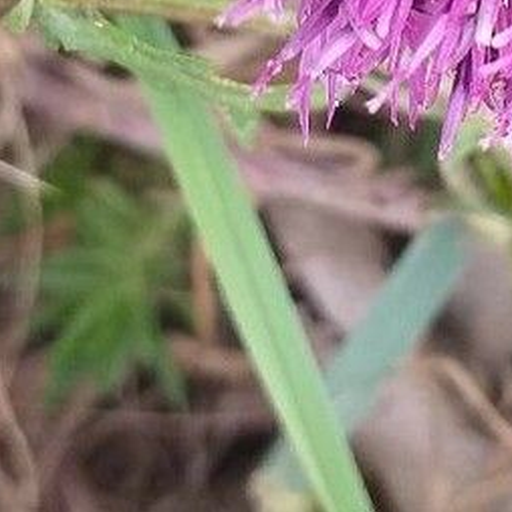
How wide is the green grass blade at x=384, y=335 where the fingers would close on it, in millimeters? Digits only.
5

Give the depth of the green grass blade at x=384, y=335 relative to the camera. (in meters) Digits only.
0.22

